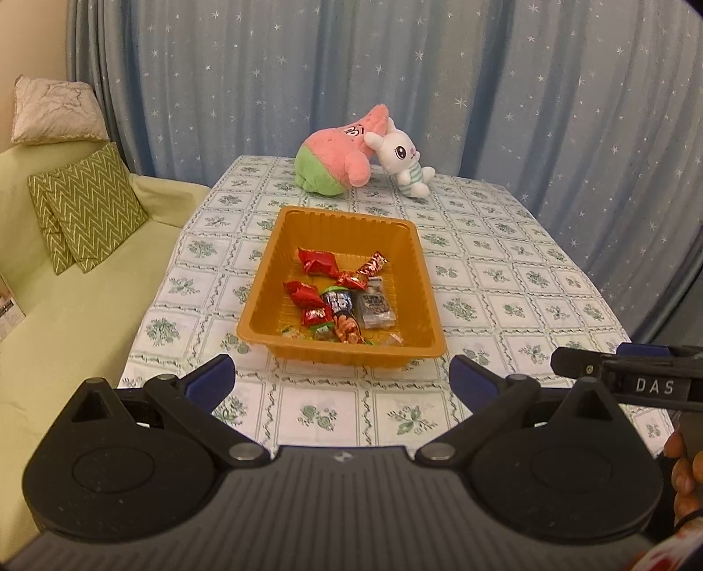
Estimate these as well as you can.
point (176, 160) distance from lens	115.1 centimeters
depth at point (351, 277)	42.9 centimeters
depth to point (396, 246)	51.2 centimeters
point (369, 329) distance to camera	41.2 centimeters
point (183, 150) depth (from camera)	111.4 centimeters
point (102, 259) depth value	91.5 centimeters
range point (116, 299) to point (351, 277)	78.7 centimeters
